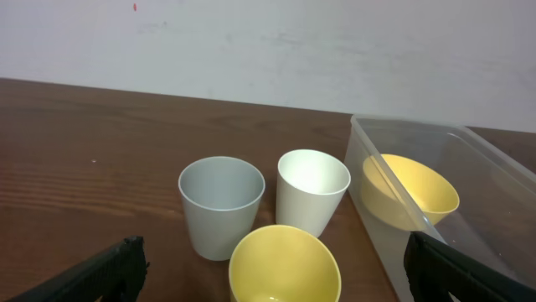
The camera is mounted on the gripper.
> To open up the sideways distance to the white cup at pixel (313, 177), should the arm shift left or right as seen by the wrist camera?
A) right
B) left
B) left
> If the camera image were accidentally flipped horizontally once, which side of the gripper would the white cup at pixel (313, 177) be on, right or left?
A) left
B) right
A) left
